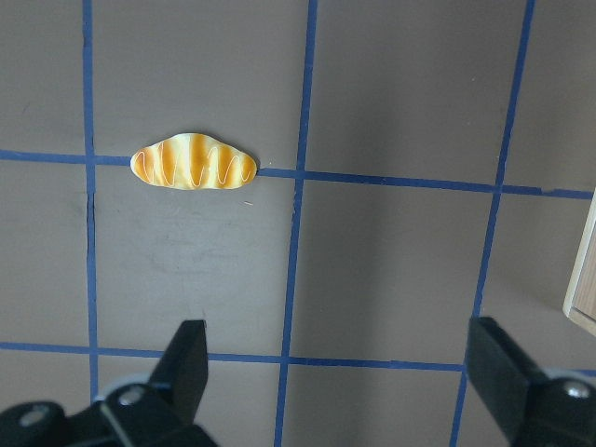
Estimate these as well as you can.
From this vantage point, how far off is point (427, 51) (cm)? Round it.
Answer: 49cm.
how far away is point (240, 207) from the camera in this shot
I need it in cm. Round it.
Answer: 52cm.
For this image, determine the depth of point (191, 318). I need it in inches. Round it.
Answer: 21in.
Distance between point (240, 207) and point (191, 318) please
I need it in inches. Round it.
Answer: 6in.
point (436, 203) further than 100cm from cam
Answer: No.
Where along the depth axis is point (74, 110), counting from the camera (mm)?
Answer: 483mm.
